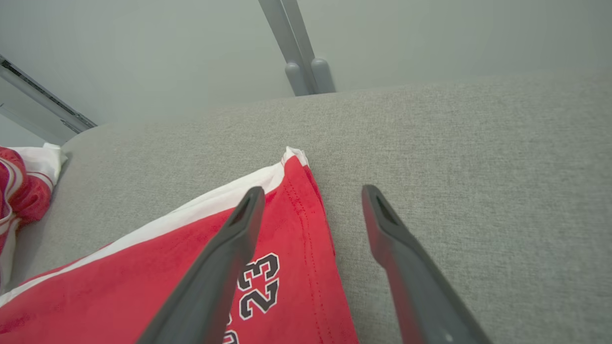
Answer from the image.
Checking: how far is the spot at (206, 208) from the spot at (231, 264)?
[A] 14.0cm
[B] 7.7cm
-> A
Checking: how far is the spot at (89, 113) from the spot at (294, 242)?
[A] 267.2cm
[B] 127.3cm
[C] 87.8cm
[D] 184.4cm
-> B
Checking: how far is the spot at (411, 305) from the spot at (505, 143)?
[A] 1.7cm
[B] 3.7cm
[C] 8.0cm
[D] 17.2cm
-> D
How far is the spot at (294, 242) from where the picture was taken?
[A] 25.1cm
[B] 16.3cm
-> B
Estimate the distance from the camera to the spot at (231, 264).
[A] 3.8cm
[B] 7.4cm
-> B
What's the camera's distance to the spot at (206, 208)?
[A] 65.9cm
[B] 119.3cm
[C] 36.4cm
[D] 20.1cm
-> D
distance camera the spot at (541, 31)
[A] 97.6cm
[B] 40.1cm
[C] 62.5cm
-> B
